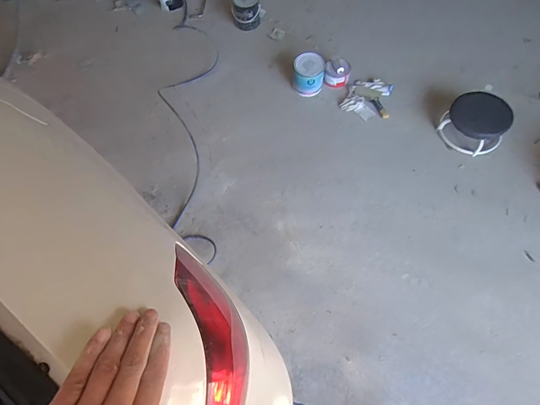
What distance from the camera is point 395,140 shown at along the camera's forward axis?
1568 mm

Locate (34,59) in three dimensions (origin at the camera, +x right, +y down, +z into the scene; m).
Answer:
(-1.455, -0.886, 1.947)

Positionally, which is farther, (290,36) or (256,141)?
(290,36)

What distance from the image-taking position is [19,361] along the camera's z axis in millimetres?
291

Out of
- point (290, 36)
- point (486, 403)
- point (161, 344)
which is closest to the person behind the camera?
point (161, 344)

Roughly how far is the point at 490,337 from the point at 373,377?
45.8cm

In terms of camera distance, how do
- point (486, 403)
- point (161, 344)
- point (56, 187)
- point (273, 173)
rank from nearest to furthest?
point (161, 344)
point (56, 187)
point (486, 403)
point (273, 173)

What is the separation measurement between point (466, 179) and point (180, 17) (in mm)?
1878

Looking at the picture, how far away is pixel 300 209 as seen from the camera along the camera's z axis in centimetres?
143.2

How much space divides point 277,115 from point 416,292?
1.005m

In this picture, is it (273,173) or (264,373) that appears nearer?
(264,373)

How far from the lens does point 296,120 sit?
1.629m

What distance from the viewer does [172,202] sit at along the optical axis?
144.0 cm

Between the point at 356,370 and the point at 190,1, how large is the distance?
7.251 feet

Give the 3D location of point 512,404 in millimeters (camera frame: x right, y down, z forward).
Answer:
(802, 671, 1120)

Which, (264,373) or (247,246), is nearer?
(264,373)

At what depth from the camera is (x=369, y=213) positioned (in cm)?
142.7

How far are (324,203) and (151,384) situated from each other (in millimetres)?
1243

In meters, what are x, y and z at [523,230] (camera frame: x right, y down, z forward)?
(1.030, 0.112, 1.378)

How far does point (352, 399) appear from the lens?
1122 mm

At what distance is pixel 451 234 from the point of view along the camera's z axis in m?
1.381

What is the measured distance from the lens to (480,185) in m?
1.465

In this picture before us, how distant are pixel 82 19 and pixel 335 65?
63.26 inches
